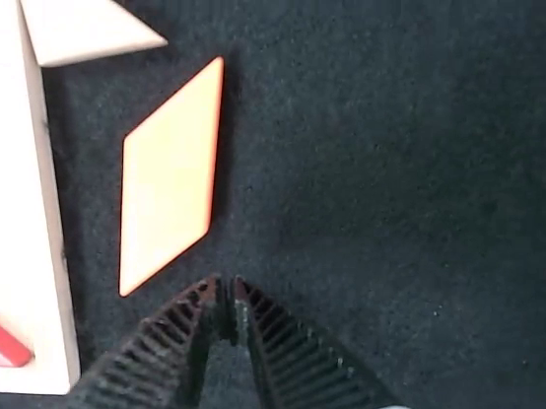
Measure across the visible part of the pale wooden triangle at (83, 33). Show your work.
Real size ≈ 3.5 cm
Edge pixels: (29, 33), (158, 33)
Size in pixels = 158 - 29 = 129 px
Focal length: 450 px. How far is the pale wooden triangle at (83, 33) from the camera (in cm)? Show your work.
Depth = focal length × real size / size in pixels = 450 × 3.5 / 129 = 12.2 cm
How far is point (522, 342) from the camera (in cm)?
15.1
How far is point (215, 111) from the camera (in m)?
0.126
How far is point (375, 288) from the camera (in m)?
0.147
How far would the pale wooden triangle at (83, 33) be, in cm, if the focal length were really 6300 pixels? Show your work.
Depth = focal length × real size / size in pixels = 6300 × 3.5 / 129 = 170.9 cm
